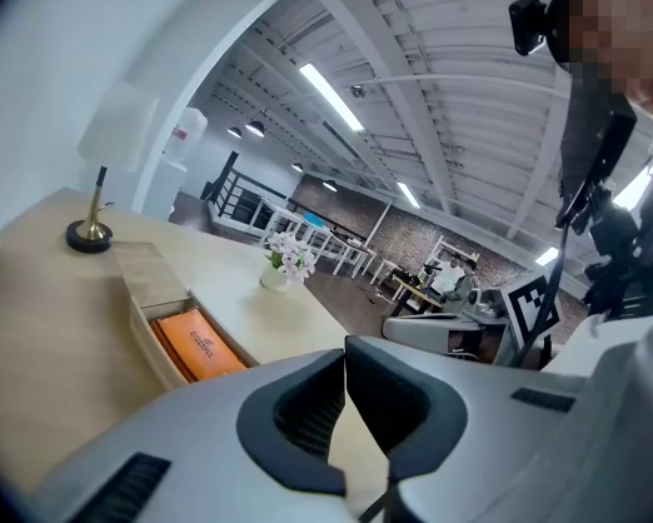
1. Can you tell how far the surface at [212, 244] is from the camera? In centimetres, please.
70.6 centimetres.
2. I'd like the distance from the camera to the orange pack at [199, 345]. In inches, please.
9.4 inches.
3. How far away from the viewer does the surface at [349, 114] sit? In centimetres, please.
196.9 centimetres.
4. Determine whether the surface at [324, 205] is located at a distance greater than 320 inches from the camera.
No.
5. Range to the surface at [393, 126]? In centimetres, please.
258.7 centimetres.
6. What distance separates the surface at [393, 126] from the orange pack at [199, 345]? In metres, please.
3.573 metres.
